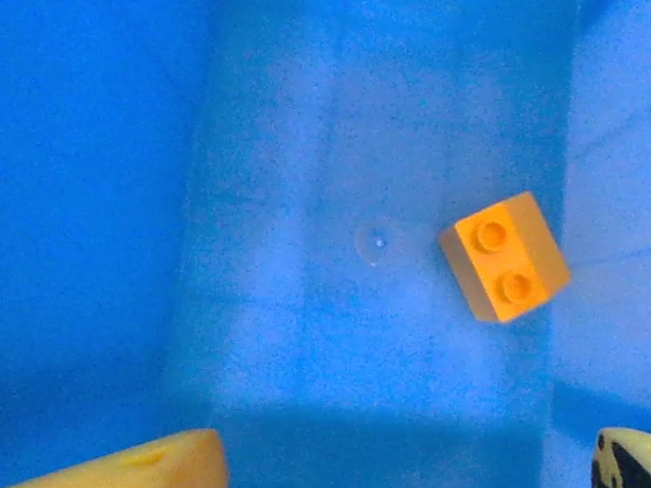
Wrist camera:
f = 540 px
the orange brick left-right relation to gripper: Right
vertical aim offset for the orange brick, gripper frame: Up: 0.3 cm
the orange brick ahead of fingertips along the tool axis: 7.2 cm
